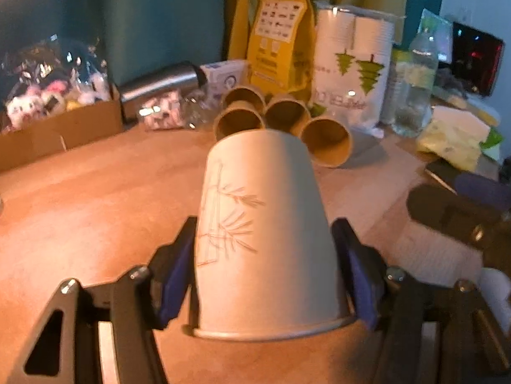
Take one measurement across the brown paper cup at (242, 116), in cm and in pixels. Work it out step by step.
Physical size: about 6.4 cm
Edge pixels: (213, 124), (258, 112)
Size in the image = sqrt((258 - 213)^2 + (124 - 112)^2) = 47 px
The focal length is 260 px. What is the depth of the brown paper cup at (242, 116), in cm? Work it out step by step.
Distance = focal length * physical size / size in the image = 260 * 6.4 / 47 = 35.4 cm
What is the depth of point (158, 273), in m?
0.073
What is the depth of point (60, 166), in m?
0.289
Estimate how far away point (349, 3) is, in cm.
64.0
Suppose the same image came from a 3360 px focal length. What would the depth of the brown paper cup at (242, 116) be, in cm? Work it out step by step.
Distance = focal length * physical size / size in the image = 3360 * 6.4 / 47 = 457.5 cm
